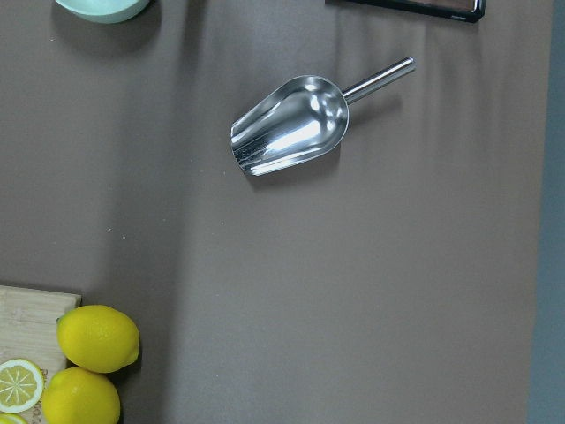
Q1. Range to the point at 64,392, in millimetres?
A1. 416

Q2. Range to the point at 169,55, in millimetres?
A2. 516

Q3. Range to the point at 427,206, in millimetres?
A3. 524

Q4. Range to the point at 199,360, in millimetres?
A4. 486

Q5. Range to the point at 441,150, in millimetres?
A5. 532

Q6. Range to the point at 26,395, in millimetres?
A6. 449

